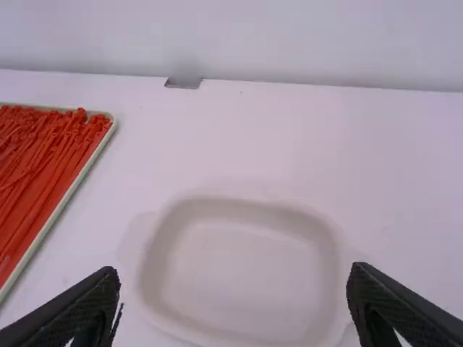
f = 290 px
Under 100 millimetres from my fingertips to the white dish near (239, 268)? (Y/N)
N.
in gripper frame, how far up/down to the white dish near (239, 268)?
Down by 140 millimetres.
